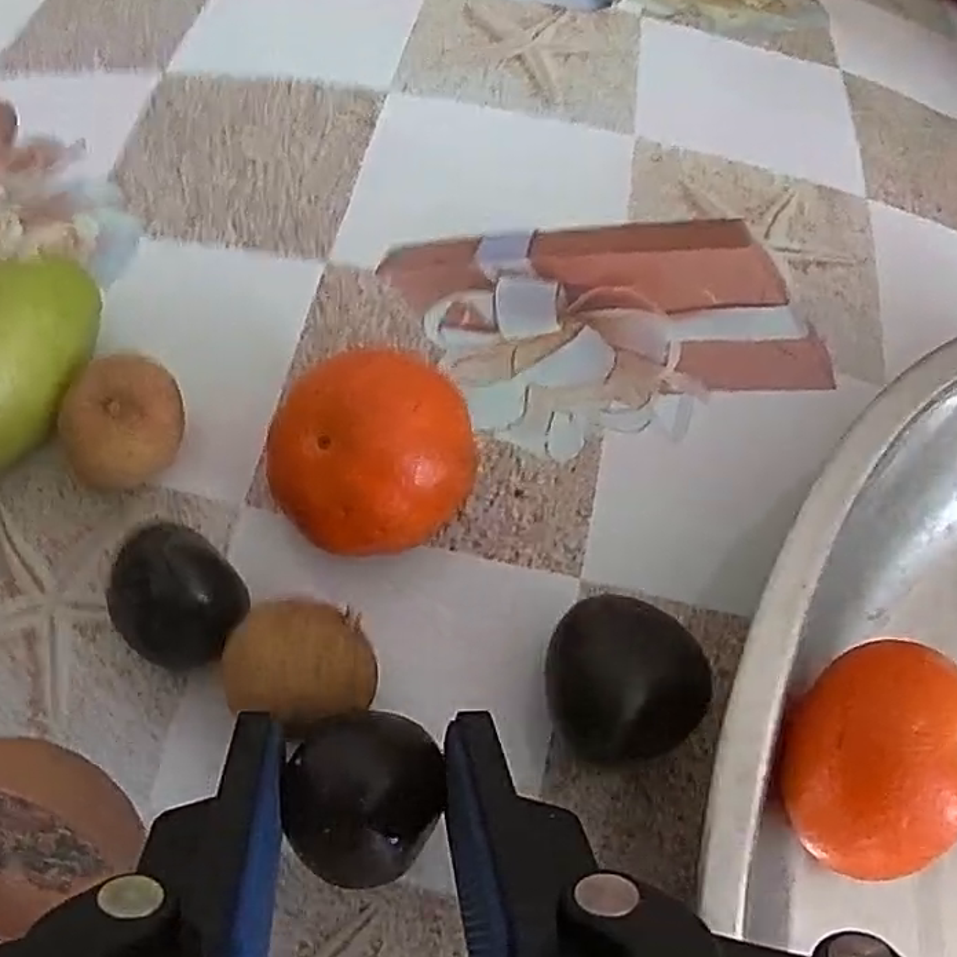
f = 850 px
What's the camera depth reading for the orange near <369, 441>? 14 cm
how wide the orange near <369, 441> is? 4 cm
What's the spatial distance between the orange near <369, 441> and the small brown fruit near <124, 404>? 5 cm
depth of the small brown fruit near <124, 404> 15 cm
